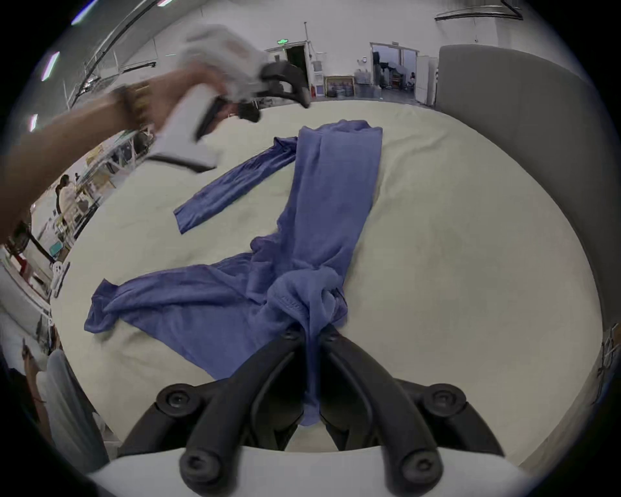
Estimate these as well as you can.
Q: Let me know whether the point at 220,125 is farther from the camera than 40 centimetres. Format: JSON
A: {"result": true}
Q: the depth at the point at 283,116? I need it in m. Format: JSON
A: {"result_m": 0.647}
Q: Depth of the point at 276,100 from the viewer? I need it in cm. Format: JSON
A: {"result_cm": 493.9}
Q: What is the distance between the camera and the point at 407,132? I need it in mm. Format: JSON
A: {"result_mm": 410}
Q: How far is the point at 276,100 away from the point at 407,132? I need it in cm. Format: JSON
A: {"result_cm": 674.5}
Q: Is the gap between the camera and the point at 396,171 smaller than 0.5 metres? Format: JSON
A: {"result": true}
